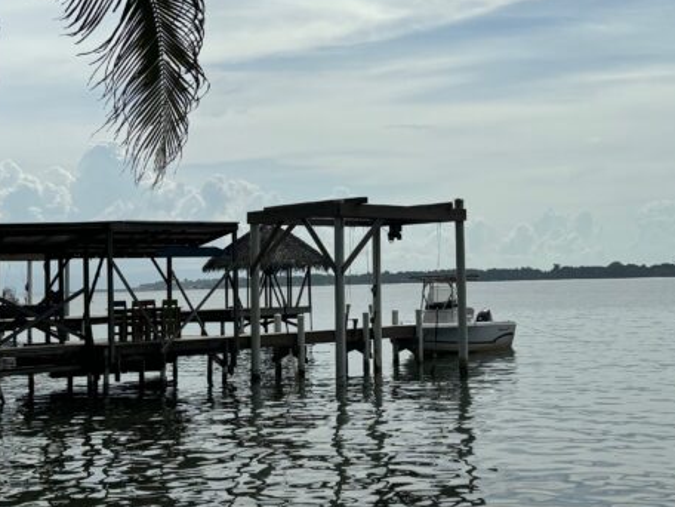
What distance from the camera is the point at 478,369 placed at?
120ft

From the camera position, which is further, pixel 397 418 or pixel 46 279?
pixel 46 279

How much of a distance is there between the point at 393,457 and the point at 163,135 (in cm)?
1181

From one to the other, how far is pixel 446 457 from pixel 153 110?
11.9 m

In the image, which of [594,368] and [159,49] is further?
[594,368]

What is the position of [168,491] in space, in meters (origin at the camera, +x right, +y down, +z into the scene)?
(-2.30, 3.25, 15.65)

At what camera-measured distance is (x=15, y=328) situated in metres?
28.2

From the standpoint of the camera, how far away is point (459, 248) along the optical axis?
106ft

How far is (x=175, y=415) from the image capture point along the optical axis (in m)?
25.6

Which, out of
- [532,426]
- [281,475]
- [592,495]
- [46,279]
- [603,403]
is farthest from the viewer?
[46,279]

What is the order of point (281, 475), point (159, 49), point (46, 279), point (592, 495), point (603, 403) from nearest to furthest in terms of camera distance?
point (159, 49) → point (592, 495) → point (281, 475) → point (603, 403) → point (46, 279)

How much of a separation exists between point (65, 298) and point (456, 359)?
16025 millimetres

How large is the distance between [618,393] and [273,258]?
35.8 ft

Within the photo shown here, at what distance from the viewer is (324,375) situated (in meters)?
34.9

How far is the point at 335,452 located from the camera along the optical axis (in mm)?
18877

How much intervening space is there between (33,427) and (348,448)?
7.71 m

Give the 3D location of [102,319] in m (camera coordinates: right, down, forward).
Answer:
(-5.92, 1.66, 29.01)

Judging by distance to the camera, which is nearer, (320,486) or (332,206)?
(320,486)

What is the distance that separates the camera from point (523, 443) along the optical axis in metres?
19.1

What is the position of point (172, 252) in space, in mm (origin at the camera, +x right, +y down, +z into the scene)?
(-4585, -34, 31723)

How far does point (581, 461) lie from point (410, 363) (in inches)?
869

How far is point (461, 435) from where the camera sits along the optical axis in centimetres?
2068

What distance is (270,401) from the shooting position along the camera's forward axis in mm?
28098
